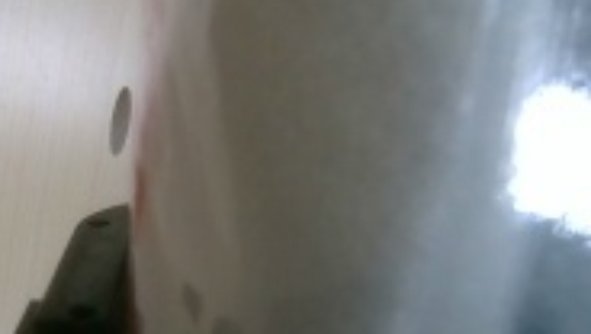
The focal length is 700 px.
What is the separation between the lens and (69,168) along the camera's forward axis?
40.1 centimetres

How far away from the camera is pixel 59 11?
343 millimetres

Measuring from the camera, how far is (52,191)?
0.378 metres

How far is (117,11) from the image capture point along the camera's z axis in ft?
1.450
